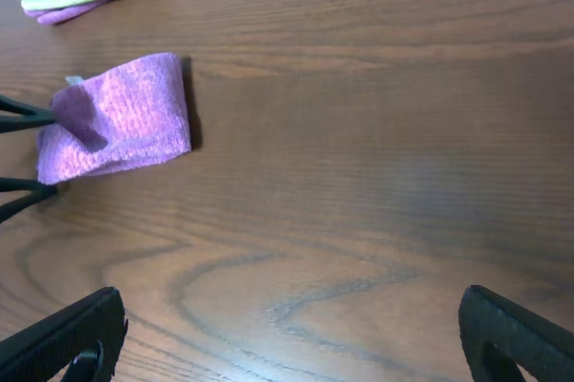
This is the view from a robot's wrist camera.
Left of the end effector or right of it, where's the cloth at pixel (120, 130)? left
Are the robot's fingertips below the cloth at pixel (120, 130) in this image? yes
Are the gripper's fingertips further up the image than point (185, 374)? yes
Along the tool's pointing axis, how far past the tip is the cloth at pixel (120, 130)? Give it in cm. around 26.9 cm
